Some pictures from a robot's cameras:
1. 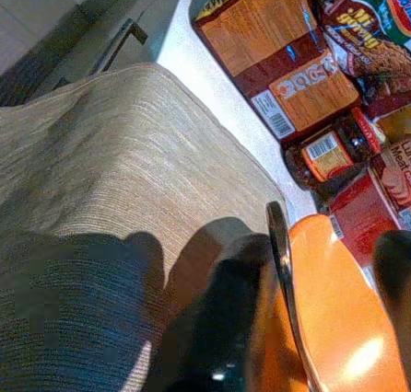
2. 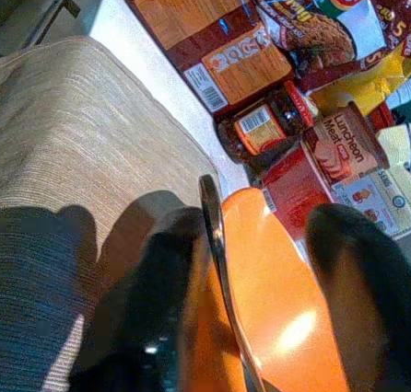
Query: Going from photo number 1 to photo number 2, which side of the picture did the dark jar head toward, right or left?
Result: left
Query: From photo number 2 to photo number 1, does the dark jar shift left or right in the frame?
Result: right
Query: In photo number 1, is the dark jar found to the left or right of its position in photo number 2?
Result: right
